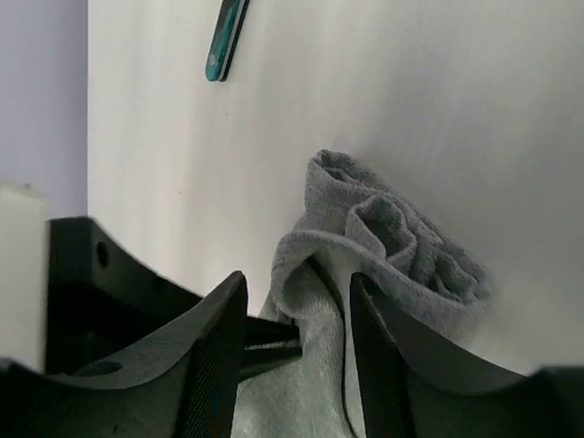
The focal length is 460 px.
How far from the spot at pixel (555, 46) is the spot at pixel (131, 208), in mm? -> ~355 mm.
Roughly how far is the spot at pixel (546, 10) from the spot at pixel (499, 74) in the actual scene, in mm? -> ~19 mm.
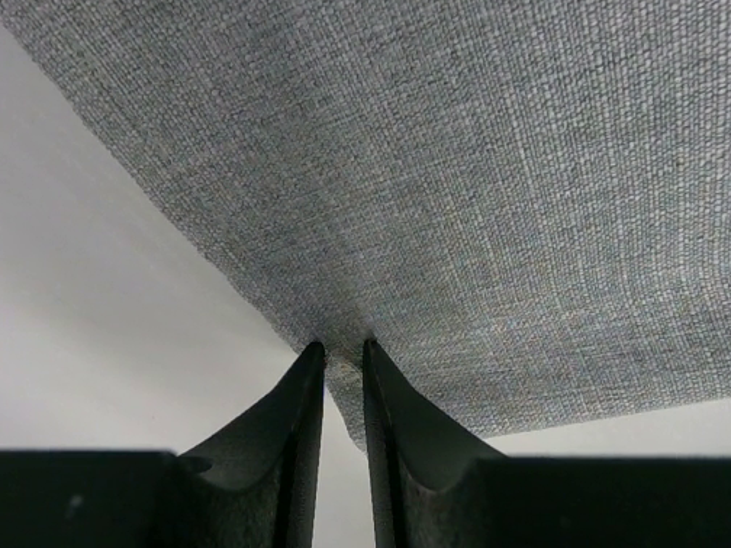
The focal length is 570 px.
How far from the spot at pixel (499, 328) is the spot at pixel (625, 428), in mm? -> ~61 mm.
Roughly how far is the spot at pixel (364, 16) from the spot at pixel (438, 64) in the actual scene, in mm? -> ~14 mm.
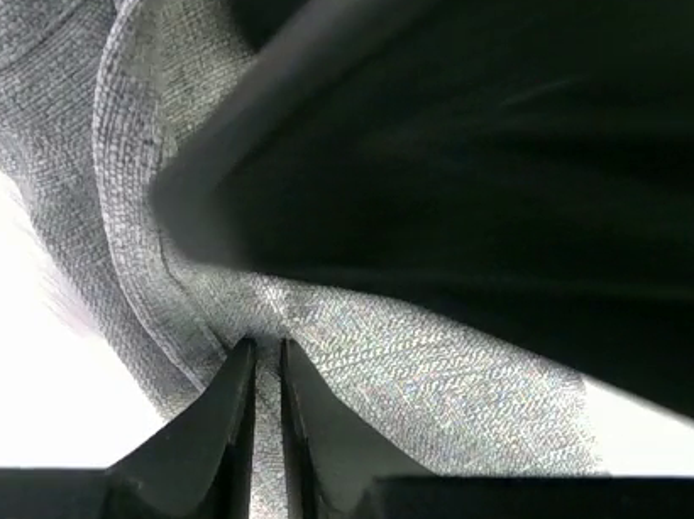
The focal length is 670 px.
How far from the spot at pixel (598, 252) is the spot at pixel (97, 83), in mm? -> ~80 mm.
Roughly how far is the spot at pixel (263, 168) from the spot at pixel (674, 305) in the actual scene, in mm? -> ~40 mm.
